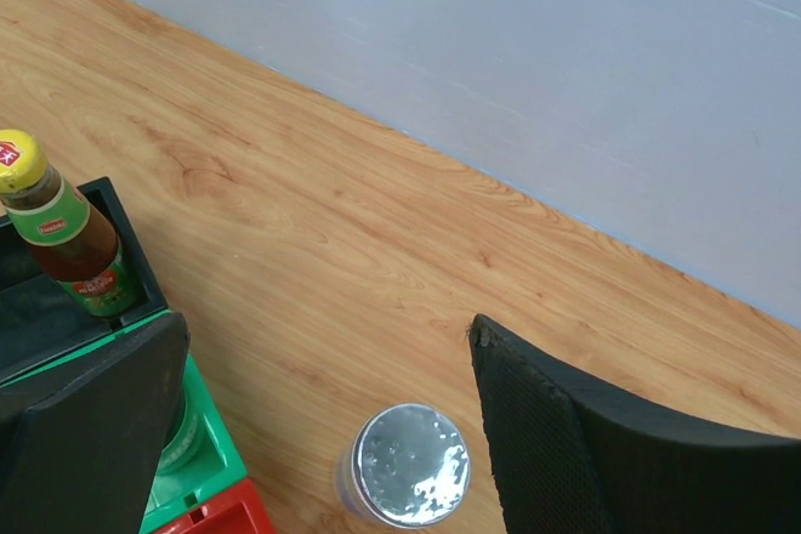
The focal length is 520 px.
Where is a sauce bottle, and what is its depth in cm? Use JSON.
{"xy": [70, 237], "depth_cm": 31.1}
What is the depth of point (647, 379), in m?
0.440
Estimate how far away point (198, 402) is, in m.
0.325
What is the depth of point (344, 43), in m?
0.478
